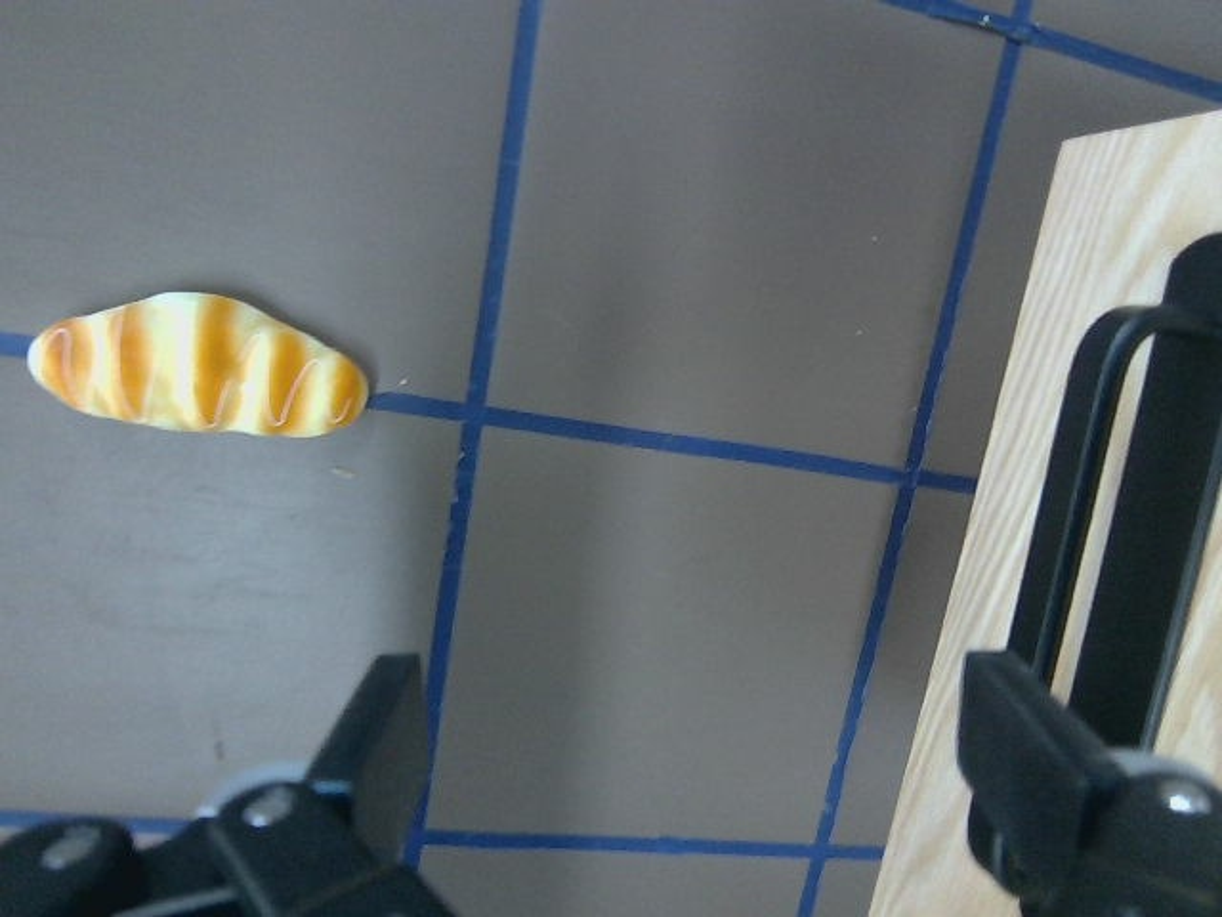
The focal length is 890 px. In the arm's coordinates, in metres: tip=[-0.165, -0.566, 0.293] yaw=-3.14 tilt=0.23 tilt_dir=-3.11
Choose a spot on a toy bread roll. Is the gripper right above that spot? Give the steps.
Toy bread roll: at (172, 362)
Where the gripper would land: (528, 422)
Gap right in the image ≈ -0.149 m
Gap up in the image ≈ 0.038 m
Image right, in the arm's axes = (cos(yaw), sin(yaw)) = (cos(-3.14), sin(-3.14)) = (-1.000, -0.002)
Image up, in the arm's axes = (-sin(yaw), cos(yaw)) = (0.002, -1.000)
Move = gap right × image right + gap up × image up = -0.149 × (-1.000, -0.002) + 0.038 × (0.002, -1.000) = (0.149, -0.038) m
Target = tip + move = (-0.165, -0.566) + (0.149, -0.038) = (-0.016, -0.604) m
Distance to move = √(0.149² + (-0.038)²) = 0.154 m
Lined up (within 0.02 m)? 0.154 ≥ 0.02, so no
